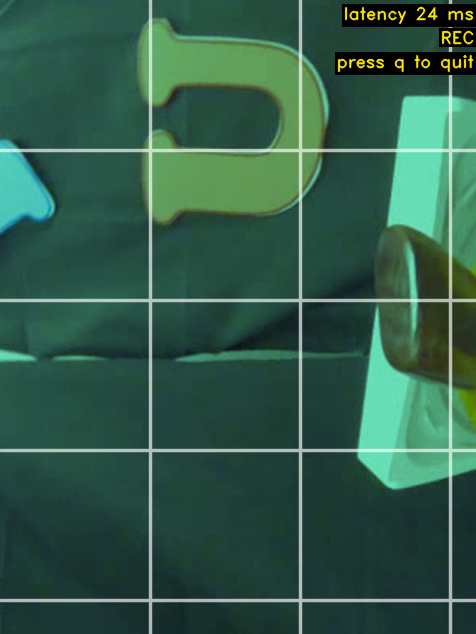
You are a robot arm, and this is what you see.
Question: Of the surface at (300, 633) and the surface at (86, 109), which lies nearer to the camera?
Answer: The surface at (86, 109).

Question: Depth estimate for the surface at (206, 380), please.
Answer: 35.1in.

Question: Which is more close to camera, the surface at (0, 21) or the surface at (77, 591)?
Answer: The surface at (0, 21).

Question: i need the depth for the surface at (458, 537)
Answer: 32.5in.

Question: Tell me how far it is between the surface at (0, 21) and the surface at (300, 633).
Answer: 48.4in.

